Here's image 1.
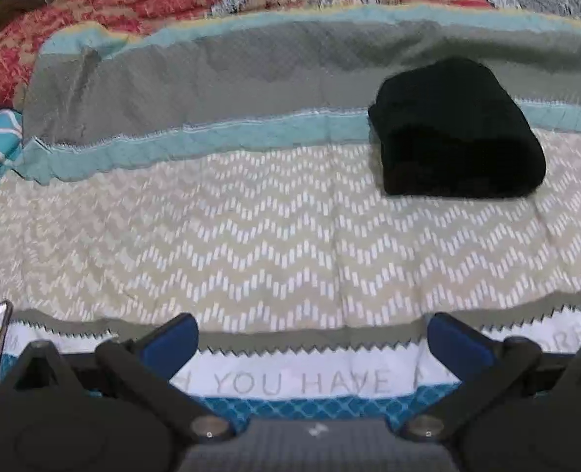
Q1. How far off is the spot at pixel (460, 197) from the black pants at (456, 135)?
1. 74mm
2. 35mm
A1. 1. 74mm

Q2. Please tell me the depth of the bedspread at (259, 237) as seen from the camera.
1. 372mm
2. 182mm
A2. 1. 372mm

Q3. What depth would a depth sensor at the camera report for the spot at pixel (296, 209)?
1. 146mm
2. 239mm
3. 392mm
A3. 3. 392mm

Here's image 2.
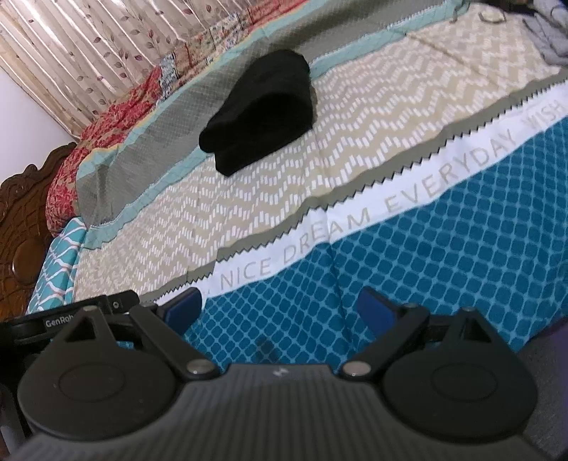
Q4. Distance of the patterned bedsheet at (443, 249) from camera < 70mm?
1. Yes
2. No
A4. 2. No

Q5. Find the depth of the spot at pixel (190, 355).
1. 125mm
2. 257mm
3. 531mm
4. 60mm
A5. 4. 60mm

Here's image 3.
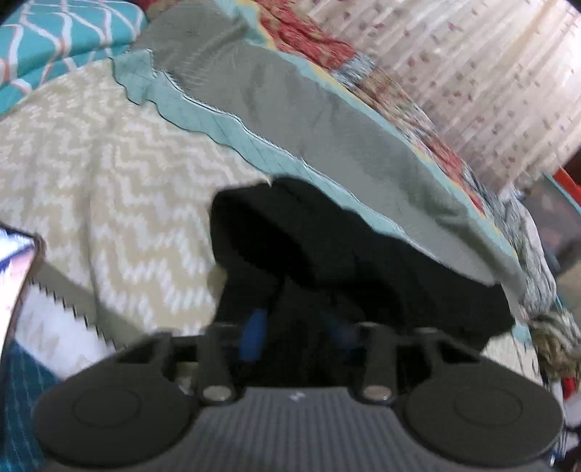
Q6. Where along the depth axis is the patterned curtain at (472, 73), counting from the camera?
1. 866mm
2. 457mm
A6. 1. 866mm

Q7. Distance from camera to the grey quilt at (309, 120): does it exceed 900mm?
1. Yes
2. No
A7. 2. No

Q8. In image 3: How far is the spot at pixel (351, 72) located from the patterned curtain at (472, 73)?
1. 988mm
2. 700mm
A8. 2. 700mm

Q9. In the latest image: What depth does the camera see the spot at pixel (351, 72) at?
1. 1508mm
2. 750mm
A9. 2. 750mm

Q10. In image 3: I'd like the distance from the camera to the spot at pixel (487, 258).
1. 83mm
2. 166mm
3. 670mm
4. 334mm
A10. 3. 670mm

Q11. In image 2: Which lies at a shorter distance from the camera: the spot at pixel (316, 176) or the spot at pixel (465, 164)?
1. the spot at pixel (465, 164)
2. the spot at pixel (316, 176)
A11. 1. the spot at pixel (465, 164)

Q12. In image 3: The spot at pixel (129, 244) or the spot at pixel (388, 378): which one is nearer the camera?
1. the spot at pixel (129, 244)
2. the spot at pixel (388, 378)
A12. 2. the spot at pixel (388, 378)

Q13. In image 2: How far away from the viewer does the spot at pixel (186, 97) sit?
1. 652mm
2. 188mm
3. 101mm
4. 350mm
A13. 1. 652mm

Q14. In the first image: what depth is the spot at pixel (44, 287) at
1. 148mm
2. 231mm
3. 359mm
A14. 3. 359mm

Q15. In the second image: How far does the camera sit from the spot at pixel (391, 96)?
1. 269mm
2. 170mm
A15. 1. 269mm

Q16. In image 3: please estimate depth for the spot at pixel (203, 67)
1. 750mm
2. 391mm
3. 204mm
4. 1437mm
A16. 2. 391mm

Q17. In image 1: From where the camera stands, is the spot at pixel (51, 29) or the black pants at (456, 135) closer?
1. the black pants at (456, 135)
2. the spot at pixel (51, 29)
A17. 1. the black pants at (456, 135)

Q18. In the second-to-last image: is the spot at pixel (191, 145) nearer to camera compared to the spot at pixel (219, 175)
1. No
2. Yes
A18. 1. No

